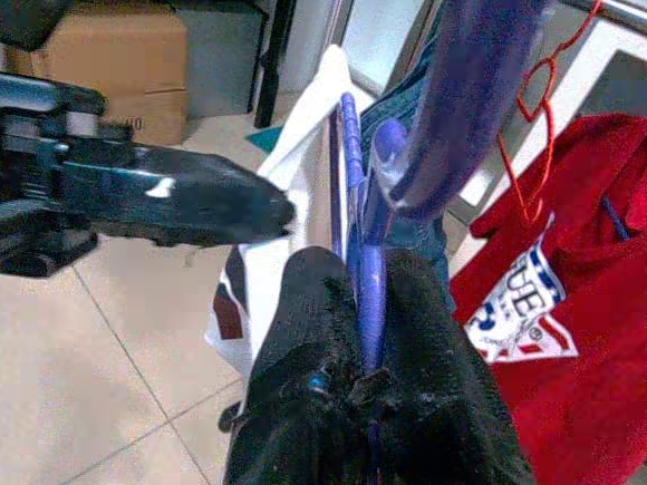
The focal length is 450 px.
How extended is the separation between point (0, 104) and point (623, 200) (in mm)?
513

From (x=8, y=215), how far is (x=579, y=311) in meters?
0.48

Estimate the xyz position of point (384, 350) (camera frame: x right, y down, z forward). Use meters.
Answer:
(0.009, 0.017, 0.070)

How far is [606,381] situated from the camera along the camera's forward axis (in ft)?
1.36

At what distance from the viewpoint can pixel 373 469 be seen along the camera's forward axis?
2.49 inches

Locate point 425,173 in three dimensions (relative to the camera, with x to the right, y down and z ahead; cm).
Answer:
(1.2, -0.8, 5.3)

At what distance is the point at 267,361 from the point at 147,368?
1.02 m

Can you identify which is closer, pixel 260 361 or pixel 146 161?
pixel 260 361

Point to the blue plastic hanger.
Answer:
(350,197)

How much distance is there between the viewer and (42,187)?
130 millimetres

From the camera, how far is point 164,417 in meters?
0.91

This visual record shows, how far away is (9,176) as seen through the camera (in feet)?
0.43

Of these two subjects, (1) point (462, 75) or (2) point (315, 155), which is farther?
(2) point (315, 155)

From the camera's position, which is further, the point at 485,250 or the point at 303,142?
the point at 485,250

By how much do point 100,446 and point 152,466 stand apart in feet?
0.34

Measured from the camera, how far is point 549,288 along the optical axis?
0.50 m

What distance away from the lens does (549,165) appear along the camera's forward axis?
0.54m

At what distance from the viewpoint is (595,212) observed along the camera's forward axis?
1.566 ft
